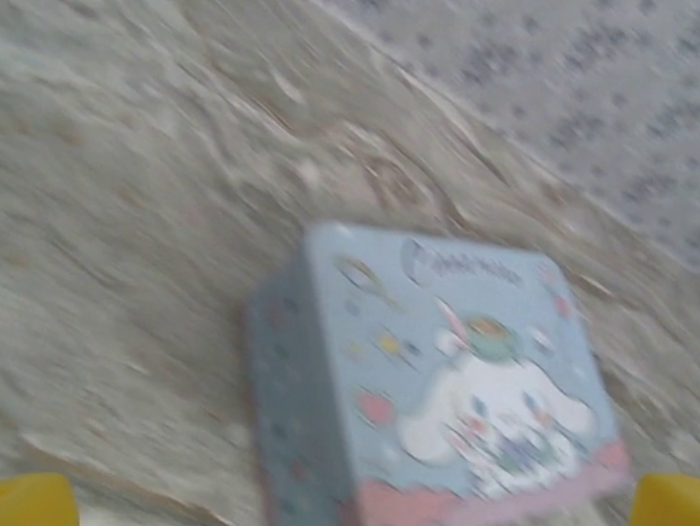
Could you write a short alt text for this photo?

A pale blue box decorated with a white, long-eared cartoon character sits on a streaky grey-beige surface.

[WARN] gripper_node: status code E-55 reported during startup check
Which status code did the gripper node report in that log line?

E-55

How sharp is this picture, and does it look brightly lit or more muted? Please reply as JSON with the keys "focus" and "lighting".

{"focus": "blurry", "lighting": "muted"}

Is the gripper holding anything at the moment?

No, nothing is between its tips

How far off is the tin seen at (450, 380) from whoever took this picture?

The distance from the camera to the tin seen at (450, 380) is 23.3 cm.

How much distance separates the camera from the point at (419, 506)?

The range from the camera to the point at (419, 506) is 19.5 cm.

the depth at the point at (54, 134)?

The point at (54, 134) sits 26.7 cm from the camera.

